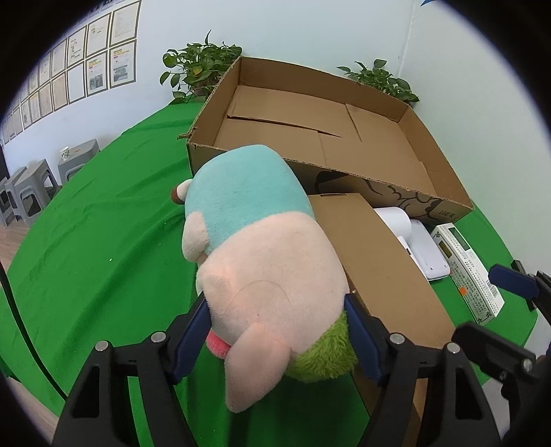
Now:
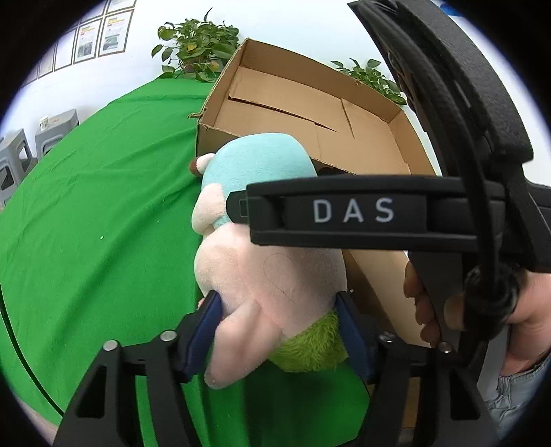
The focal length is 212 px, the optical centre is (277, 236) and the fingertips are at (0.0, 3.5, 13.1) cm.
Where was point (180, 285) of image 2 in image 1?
[179, 304]
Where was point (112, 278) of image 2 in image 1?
[117, 296]
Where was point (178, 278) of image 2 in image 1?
[177, 298]
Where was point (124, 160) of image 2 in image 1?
[133, 187]
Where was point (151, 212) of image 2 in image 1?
[153, 236]
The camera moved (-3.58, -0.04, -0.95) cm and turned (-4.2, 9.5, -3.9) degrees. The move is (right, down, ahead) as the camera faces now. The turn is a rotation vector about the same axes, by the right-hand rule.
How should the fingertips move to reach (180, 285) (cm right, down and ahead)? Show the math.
Same point in image 1: (179, 304)
Lens distortion: too large to triangulate
Depth by eye ≈ 15.7 cm
Right of the camera ≈ -7.9 cm
Down from the camera ≈ 4.0 cm
Offset = (right, down, depth) - fingertips = (-7.9, 4.0, 15.7) - (0.0, 3.5, 13.1) = (-7.9, 0.5, 2.6) cm
Would the fingertips close on that exact spot? no
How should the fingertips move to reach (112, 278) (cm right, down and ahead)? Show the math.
Same point in image 1: (117, 296)
Lens distortion: too large to triangulate
Depth by eye ≈ 13.4 cm
Right of the camera ≈ -13.7 cm
Down from the camera ≈ 3.5 cm
Offset = (right, down, depth) - fingertips = (-13.7, 3.5, 13.4) - (0.0, 3.5, 13.1) = (-13.7, 0.0, 0.3) cm
Would the fingertips close on that exact spot? no
